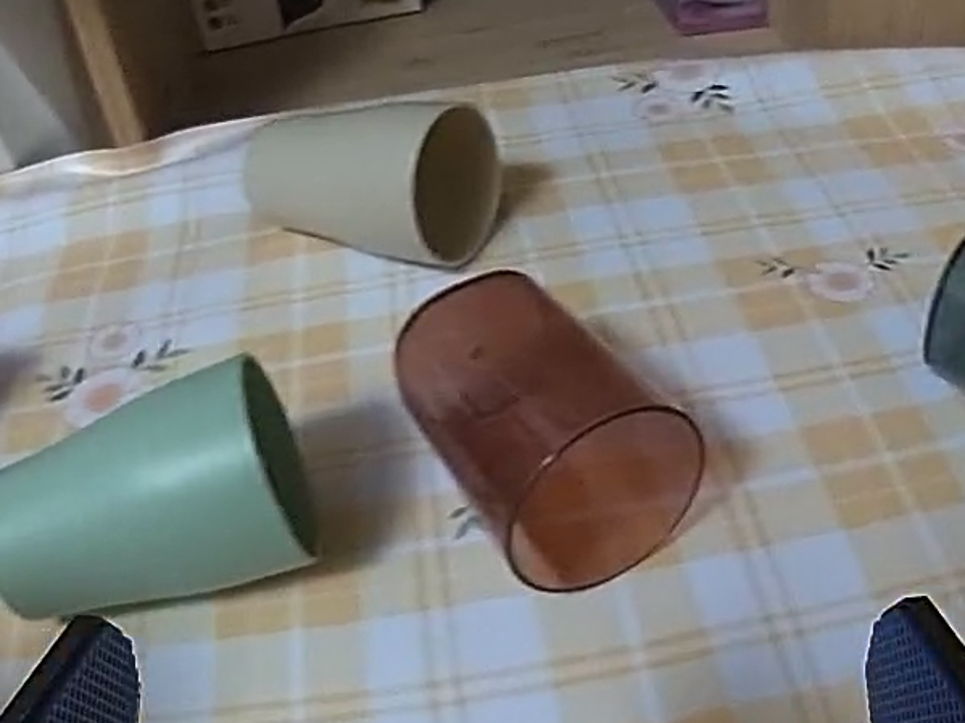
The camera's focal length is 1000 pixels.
Operator: Which half of the photo would a careless crop have to discard to lose the green cup at (x=173, y=498), left or right?
(a) right (b) left
Robot: (b) left
Operator: Working right-to-left across the frame, which of the red cup at (x=567, y=453) and the green cup at (x=173, y=498) gets handled last, the red cup at (x=567, y=453) or the green cup at (x=173, y=498)?
(a) the green cup (b) the red cup
Robot: (a) the green cup
